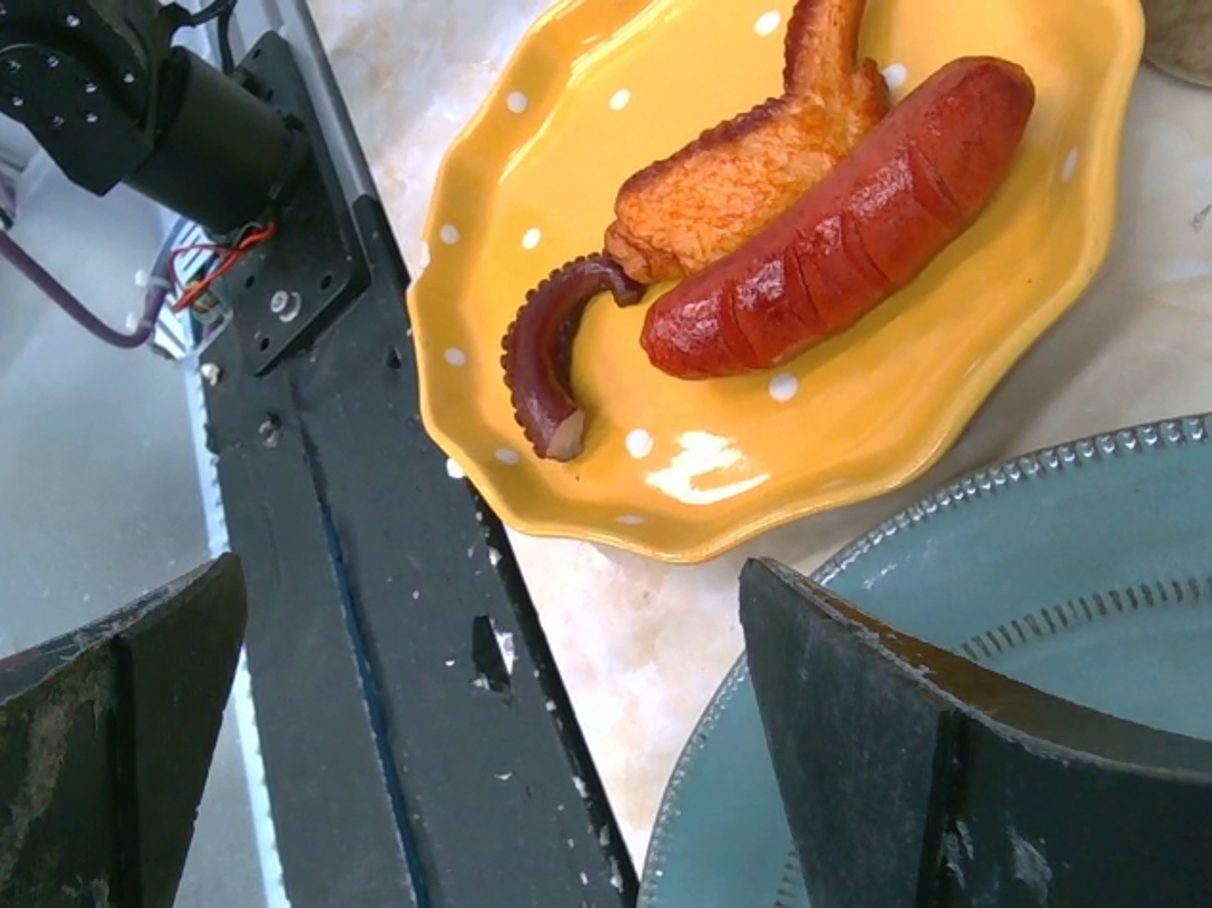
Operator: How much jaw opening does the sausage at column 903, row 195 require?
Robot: ~0.029 meters
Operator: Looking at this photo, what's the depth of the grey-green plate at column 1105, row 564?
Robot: ~0.146 meters
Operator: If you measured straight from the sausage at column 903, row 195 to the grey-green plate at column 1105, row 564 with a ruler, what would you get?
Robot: ~0.081 meters
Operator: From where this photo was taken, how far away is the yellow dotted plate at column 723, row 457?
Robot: ~0.207 meters
